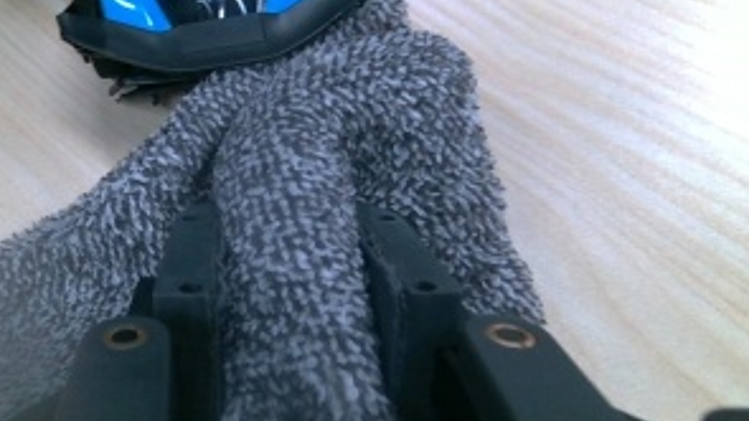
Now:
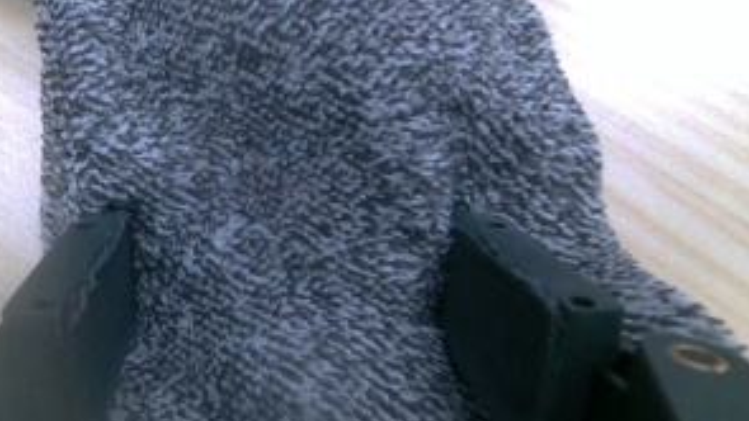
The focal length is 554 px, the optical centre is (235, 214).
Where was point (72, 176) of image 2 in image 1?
hidden
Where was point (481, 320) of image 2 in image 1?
on the gripper
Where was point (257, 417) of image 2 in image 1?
out of view
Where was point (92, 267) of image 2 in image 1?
on the gripper
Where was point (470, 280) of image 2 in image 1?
on the gripper
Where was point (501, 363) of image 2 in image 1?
on the gripper
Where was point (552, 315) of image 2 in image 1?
on the gripper
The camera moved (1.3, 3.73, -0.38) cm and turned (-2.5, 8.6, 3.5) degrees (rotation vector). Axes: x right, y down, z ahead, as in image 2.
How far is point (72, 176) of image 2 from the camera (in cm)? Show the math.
Same point in image 1: hidden, so can't triangulate
Depth ≈ 9.6 cm
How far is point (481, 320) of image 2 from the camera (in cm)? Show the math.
Same point in image 1: it moves with the camera, so can't triangulate
Depth ≈ 8.0 cm
